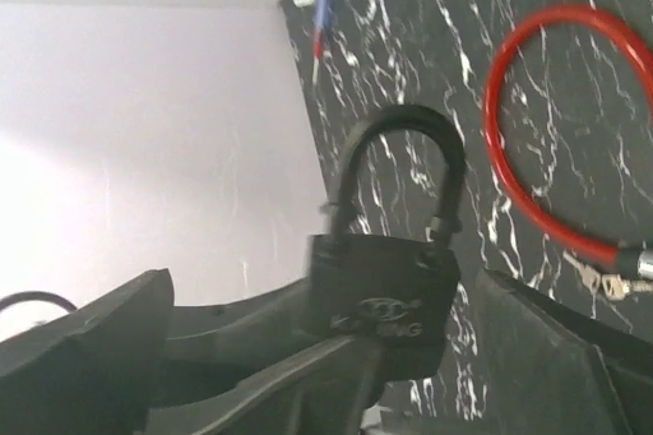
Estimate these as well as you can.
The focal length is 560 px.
Q: how much do we shift the wrist sideways to center the fingers on the silver key at [617, 288]
A. left by 0.218 m B. right by 0.218 m
A: B
Q: What's the fingertip-to-target distance if the target is the black KAIJING padlock?
A. 0.040 m B. 0.061 m
A: A
Q: how far do I still have to push forward to be even with the silver key at [617, 288]
A. 0.136 m B. 0.208 m
A: A
